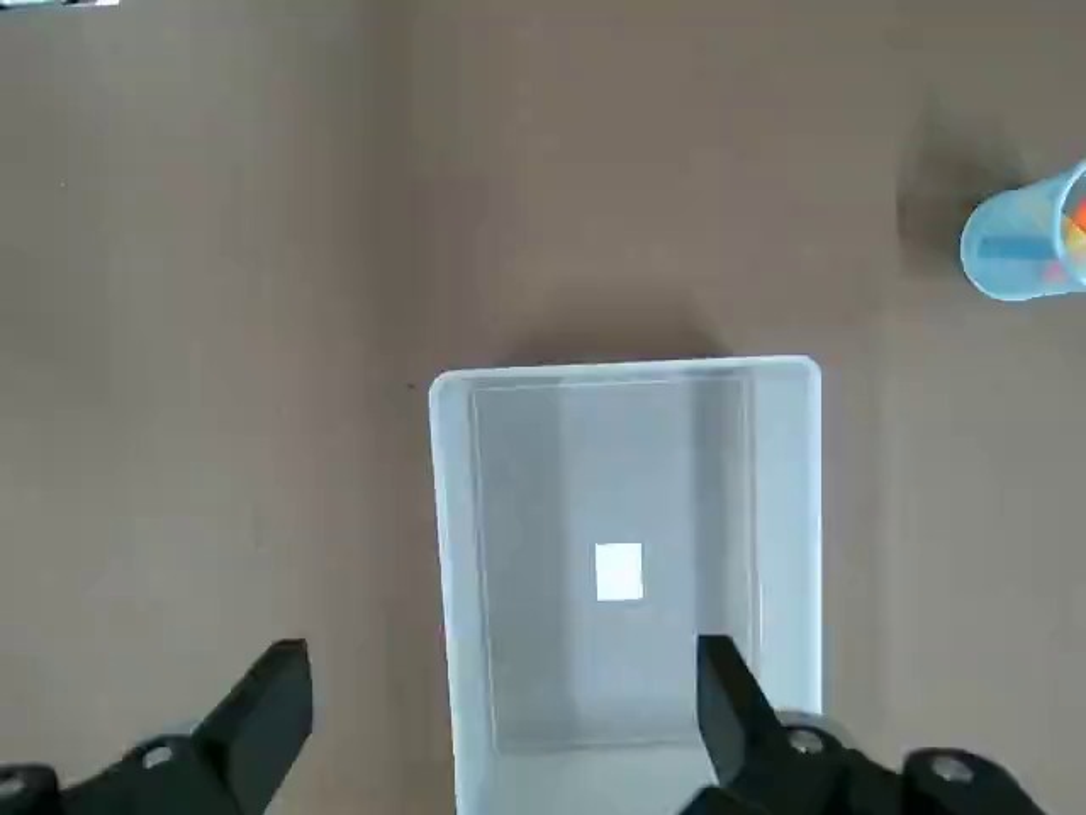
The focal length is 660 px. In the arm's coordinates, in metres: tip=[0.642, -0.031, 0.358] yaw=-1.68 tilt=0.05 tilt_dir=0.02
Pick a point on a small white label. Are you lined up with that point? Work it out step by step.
Small white label: pixel (616, 559)
Spot straight below the gripper: (539, 453)
Offset right in the image ≈ 0.060 m
Offset up in the image ≈ -0.084 m
Image right, in the arm's axes = (cos(yaw), sin(yaw)) = (cos(-1.68), sin(-1.68)) = (-0.109, -0.994)
Image up, in the arm's axes = (-sin(yaw), cos(yaw)) = (0.994, -0.109)
Move = offset right * image right + offset up * image up = 0.060 * (-0.109, -0.994) + (-0.084) * (0.994, -0.109) = (-0.090, -0.050) m
Target = tip + move = (0.642, -0.031) + (-0.090, -0.050) = (0.552, -0.081) m
Distance to move = sqrt((-0.090)^2 + (-0.050)^2) = 0.103 m
Lined up (within 0.02 m)? 0.103 >= 0.02, so no
